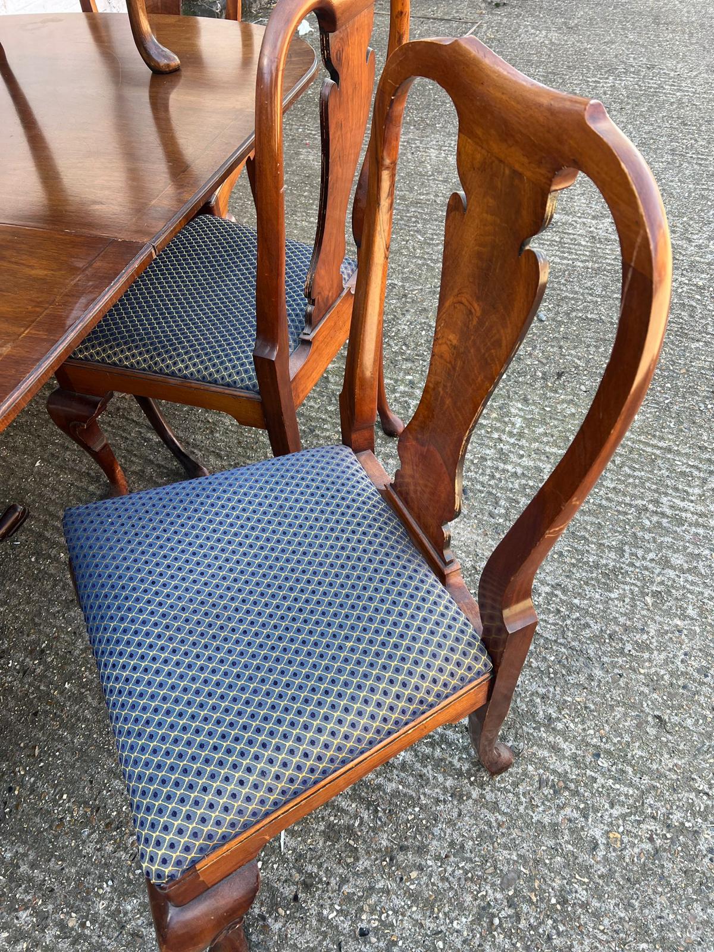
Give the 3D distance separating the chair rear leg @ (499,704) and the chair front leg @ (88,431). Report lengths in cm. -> About 93.7 cm.
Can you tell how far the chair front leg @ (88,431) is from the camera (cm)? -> About 187.1 cm.
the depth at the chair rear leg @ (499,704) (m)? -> About 1.444 m.
